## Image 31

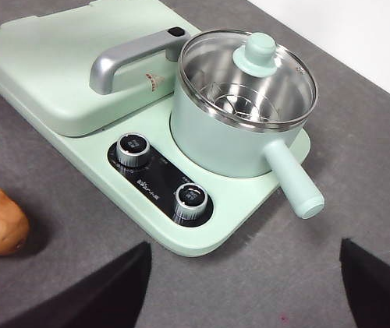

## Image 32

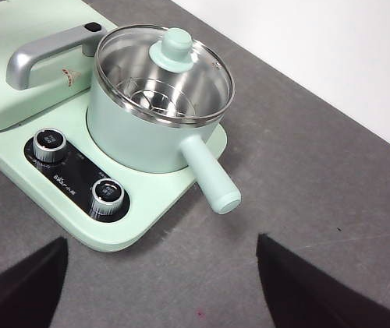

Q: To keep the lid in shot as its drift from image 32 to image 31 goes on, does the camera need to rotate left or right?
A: right
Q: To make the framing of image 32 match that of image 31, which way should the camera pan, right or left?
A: left
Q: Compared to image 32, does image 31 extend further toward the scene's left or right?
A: left
